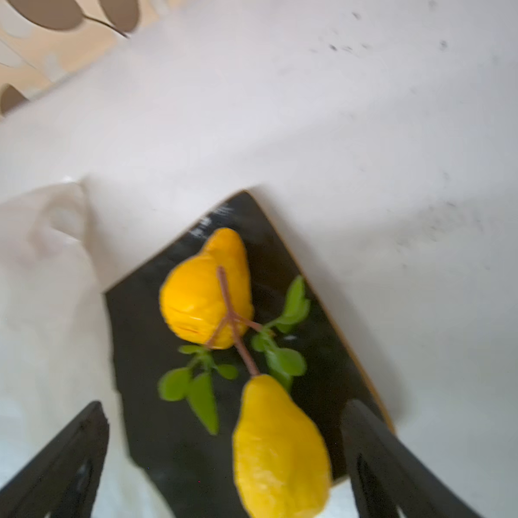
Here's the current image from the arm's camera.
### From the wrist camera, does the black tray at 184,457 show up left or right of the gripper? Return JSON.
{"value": "left"}

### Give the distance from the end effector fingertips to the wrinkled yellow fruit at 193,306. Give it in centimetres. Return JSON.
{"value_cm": 9.5}

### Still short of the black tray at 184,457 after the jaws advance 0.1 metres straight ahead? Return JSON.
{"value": false}

